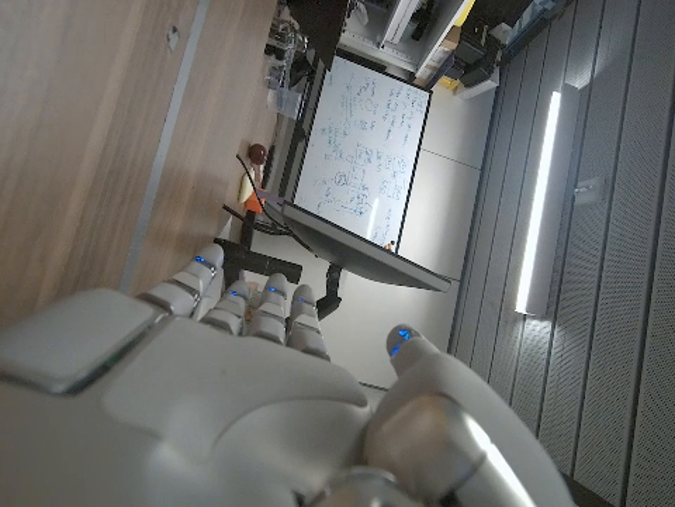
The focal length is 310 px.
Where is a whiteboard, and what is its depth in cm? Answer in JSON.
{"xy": [362, 154], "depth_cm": 197.2}
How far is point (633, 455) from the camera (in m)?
1.126
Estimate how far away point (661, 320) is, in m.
1.128
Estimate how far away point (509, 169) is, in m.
2.039
